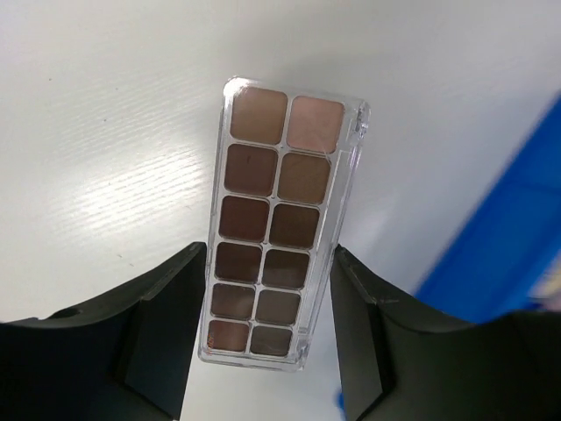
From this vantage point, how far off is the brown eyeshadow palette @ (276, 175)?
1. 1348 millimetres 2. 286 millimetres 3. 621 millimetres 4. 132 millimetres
4
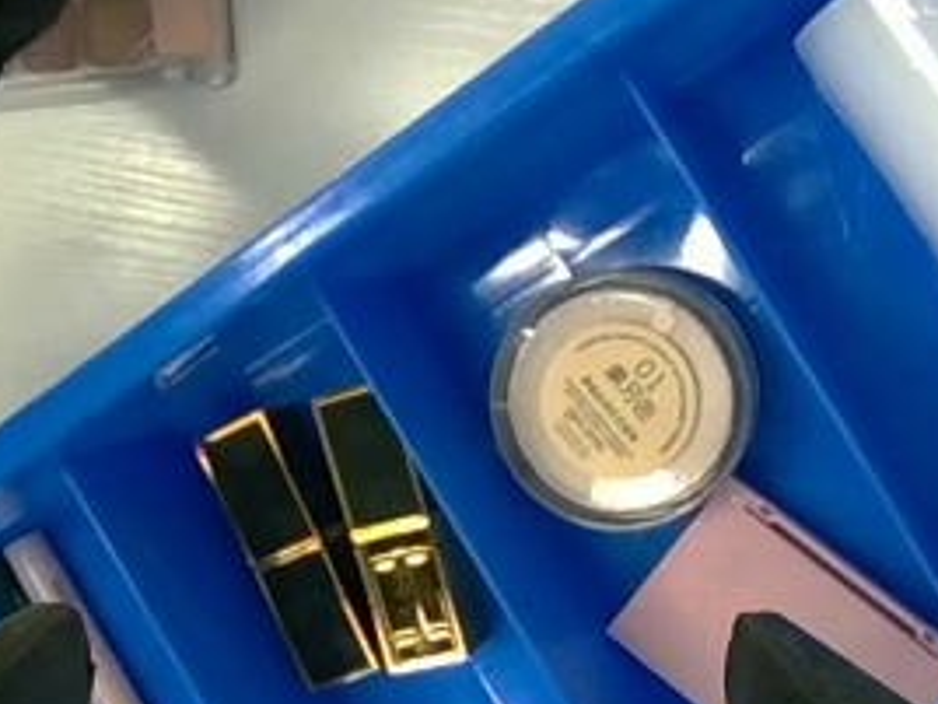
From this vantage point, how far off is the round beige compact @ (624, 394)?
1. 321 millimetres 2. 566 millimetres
1
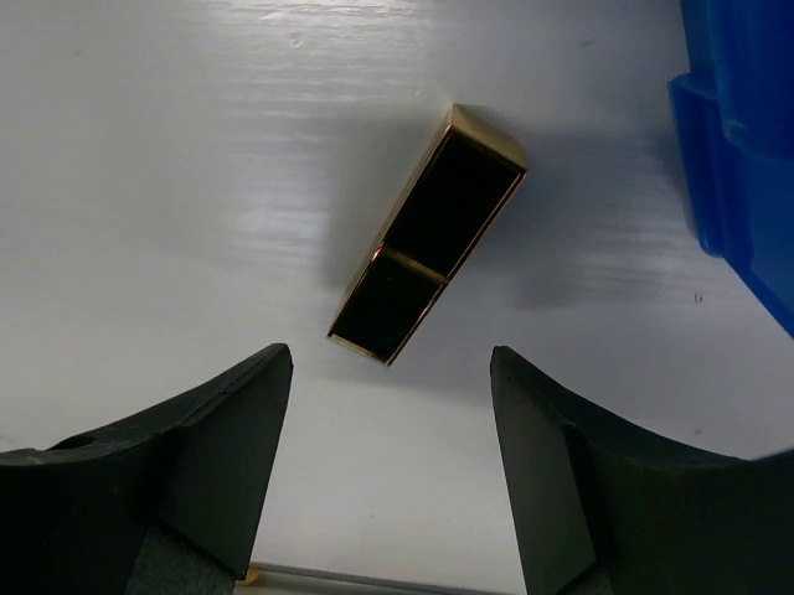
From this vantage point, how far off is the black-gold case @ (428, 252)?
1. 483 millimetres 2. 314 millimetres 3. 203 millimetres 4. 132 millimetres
4
